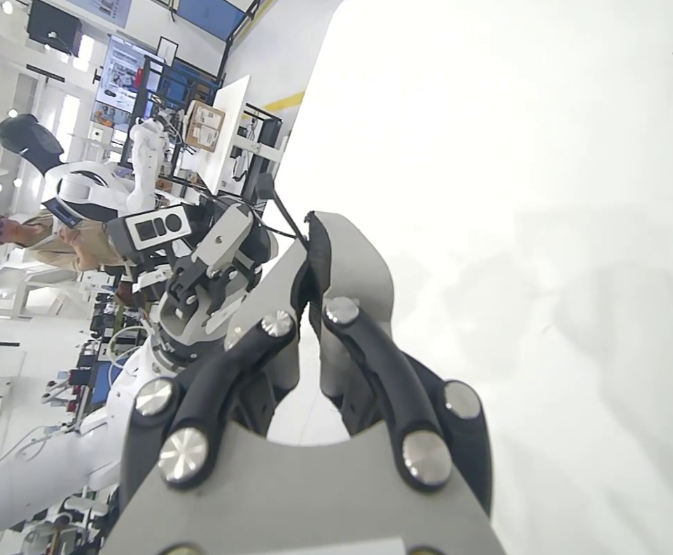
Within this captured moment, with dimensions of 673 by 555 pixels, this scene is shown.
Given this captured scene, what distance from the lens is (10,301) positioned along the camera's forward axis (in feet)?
14.532

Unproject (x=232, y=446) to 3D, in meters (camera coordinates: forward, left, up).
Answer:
(0.065, 0.020, -0.032)

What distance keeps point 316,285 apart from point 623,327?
0.613 ft

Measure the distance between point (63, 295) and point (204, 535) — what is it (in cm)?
614.3

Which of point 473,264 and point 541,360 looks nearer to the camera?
point 541,360

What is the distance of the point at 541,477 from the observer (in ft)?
0.701

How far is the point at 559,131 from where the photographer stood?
225mm

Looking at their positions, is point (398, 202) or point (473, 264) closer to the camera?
point (473, 264)

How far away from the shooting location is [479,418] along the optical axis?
0.238 ft

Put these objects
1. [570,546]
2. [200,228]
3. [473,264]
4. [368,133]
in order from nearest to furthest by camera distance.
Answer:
[570,546]
[473,264]
[200,228]
[368,133]

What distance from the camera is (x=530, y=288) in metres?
0.230

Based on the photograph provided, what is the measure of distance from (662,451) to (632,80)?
0.211 metres

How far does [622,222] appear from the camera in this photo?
19.5 centimetres

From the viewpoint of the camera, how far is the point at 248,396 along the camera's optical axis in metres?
0.078

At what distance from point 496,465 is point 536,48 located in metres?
0.315

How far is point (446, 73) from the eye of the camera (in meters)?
0.315

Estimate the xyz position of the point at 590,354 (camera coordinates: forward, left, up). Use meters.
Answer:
(0.201, -0.148, -0.042)
